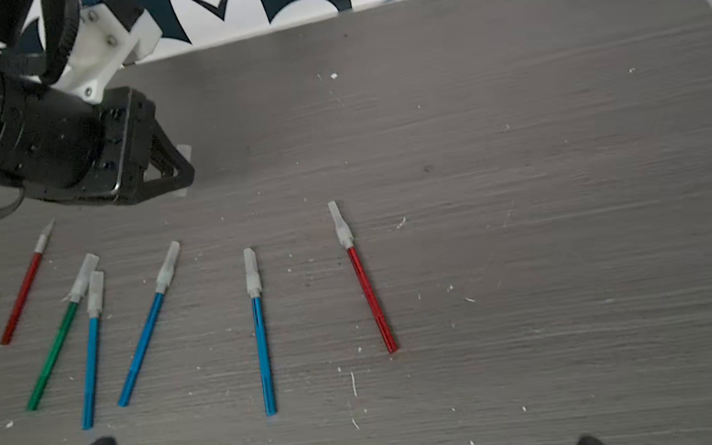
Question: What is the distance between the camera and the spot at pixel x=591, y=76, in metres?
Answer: 0.449 m.

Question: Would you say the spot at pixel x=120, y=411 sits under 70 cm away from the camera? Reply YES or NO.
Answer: YES.

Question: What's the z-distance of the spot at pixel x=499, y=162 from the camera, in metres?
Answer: 0.423 m.

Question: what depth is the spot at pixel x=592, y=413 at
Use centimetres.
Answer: 31.3 cm.

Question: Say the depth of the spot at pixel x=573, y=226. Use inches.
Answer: 14.8 in.

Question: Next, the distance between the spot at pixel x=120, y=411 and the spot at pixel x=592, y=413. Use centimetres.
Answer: 37.2 cm.

